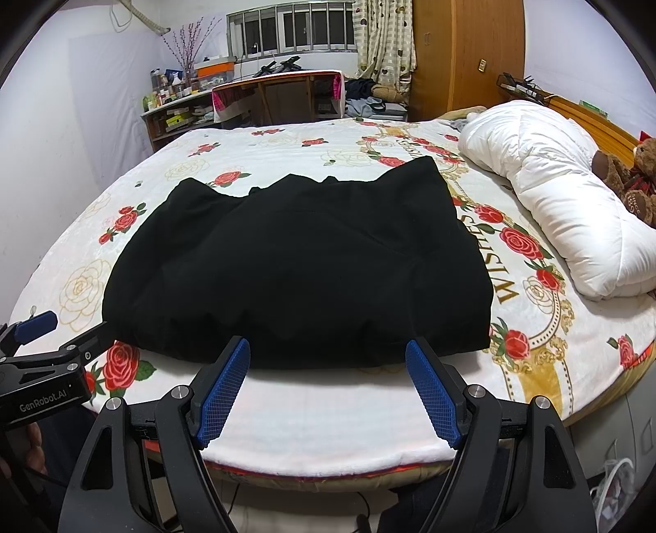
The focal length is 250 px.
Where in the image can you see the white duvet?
(566, 197)

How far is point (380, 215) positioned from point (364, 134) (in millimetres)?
883

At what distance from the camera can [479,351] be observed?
28.4 centimetres

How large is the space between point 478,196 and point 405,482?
70.3cm

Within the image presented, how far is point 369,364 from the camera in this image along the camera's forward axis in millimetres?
257

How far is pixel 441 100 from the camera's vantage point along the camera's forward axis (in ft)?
3.865

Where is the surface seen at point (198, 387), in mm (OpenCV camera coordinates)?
(-45, 39, 74)

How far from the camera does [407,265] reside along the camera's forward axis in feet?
0.890

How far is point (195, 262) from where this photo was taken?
0.288 metres

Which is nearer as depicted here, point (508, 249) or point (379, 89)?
point (508, 249)

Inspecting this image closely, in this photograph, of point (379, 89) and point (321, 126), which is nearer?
point (321, 126)

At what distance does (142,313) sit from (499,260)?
1.984 ft

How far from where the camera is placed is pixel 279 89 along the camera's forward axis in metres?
1.525

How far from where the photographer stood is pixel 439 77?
3.635 feet

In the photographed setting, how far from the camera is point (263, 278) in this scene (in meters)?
0.256

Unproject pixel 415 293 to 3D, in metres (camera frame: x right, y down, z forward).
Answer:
(0.091, 0.019, 0.248)

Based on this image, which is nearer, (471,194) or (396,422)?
(396,422)

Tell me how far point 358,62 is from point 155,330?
2.228 meters
